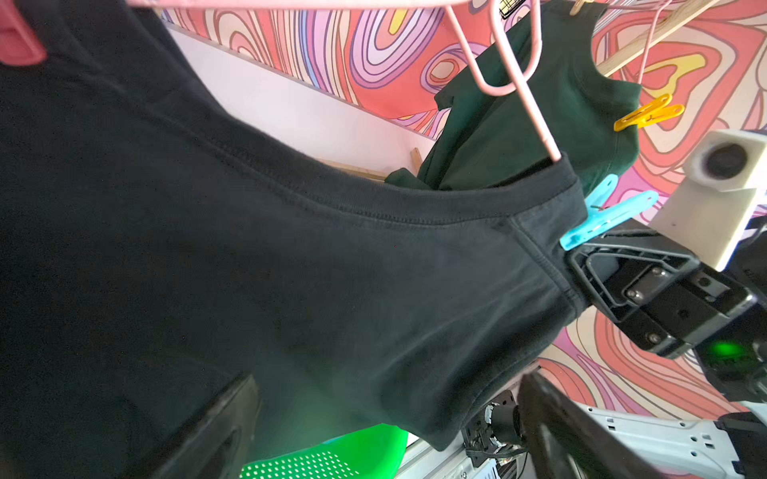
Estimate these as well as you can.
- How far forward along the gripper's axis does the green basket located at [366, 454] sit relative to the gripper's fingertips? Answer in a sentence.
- Moving straight along its axis, the tool tip reaches the level of the green basket located at [366, 454] after 10.8 centimetres.
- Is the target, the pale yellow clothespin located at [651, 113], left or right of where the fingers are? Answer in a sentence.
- The lateral correction needed for the pale yellow clothespin located at [651, 113] is to the right.
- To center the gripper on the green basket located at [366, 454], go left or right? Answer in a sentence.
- Compared with the jaws, the green basket located at [366, 454] is off to the left.
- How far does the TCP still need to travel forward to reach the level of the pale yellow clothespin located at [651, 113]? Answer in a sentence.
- Projected onto the approach axis, the distance from the fingertips to the pale yellow clothespin located at [651, 113] comes to 25.0 centimetres.
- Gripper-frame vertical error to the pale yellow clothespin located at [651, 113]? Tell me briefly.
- The gripper should go 6.8 centimetres up.
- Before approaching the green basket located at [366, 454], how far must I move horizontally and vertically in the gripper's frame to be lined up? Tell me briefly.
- You'd move 2.2 centimetres left and 26.7 centimetres down.
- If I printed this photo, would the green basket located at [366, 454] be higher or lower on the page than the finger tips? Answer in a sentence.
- The green basket located at [366, 454] is lower in the photo.
